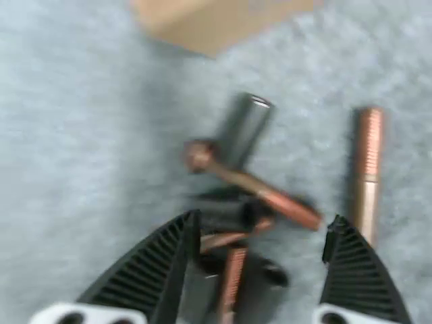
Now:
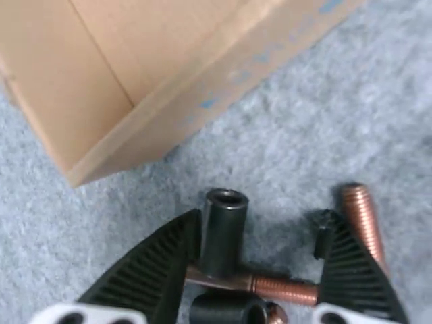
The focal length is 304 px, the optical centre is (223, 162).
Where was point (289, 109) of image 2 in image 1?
[338, 30]
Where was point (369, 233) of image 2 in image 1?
[376, 148]
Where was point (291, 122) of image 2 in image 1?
[336, 42]
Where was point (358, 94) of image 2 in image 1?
[402, 25]
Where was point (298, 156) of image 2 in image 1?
[334, 74]
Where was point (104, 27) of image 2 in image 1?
out of view
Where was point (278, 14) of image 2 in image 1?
out of view
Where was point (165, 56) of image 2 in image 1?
out of view
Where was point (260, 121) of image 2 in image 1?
[309, 37]
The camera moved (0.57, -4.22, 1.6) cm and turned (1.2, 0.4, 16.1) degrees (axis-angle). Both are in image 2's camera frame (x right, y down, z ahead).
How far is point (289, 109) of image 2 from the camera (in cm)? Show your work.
Same point in image 1: (338, 30)
Lens distortion: small
Corrected for the turn = (338, 30) rotated by (-1.2, -0.4, -16.1) degrees = (295, 12)
Parallax in y = 12 - 109 = -97 px
Pixels from centre = 12 - 162 = -150 px
Depth = (focal length · move down - pixels from centre · move ahead) / parallax = (304 · (-4.22) - (-150) · 1.6) / (-97) = (-1282.88 - (-240)) / (-97) = -1042.88 / (-97) = 10.8 cm
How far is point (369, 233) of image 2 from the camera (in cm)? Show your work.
Same point in image 1: (376, 148)
Lens distortion: small
Corrected for the turn = (376, 148) rotated by (-1.2, -0.4, -16.1) degrees = (364, 113)
Parallax in y = 113 - 233 = -120 px
Pixels from centre = 113 - 162 = -49 px
Depth = (focal length · move down - pixels from centre · move ahead) / parallax = (304 · (-4.22) - (-49) · 1.6) / (-120) = (-1282.88 - (-78.4)) / (-120) = -1204.48 / (-120) = 10.0 cm
